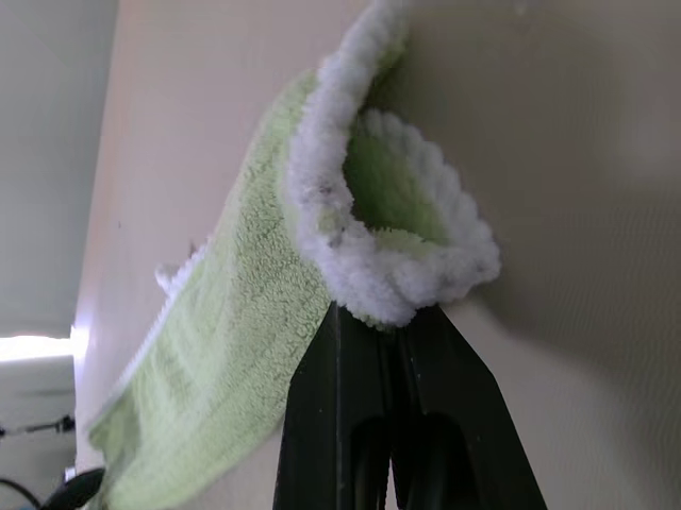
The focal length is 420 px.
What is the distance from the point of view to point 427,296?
6.8 cm

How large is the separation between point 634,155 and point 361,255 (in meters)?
0.054

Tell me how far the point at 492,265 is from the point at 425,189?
2.1 centimetres

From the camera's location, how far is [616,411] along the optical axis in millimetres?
78

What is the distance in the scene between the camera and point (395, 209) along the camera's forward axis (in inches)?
3.63

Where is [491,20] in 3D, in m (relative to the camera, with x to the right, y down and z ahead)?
(0.035, -0.053, 0.094)

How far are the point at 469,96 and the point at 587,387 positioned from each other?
0.066 meters

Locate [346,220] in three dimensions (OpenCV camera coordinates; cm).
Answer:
(0.2, -0.6, 7.5)

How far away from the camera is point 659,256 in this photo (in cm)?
7.4

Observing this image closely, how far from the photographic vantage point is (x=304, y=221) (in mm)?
76

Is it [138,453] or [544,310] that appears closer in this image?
[544,310]

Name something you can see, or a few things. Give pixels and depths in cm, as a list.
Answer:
- curled white edging (395, 276): 6.9 cm

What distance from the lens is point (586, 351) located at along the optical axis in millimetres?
82

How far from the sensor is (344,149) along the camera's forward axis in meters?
0.084

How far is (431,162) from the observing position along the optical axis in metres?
0.091

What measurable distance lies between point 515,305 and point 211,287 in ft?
0.418

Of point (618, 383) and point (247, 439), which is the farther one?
point (247, 439)

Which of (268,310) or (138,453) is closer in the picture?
(268,310)
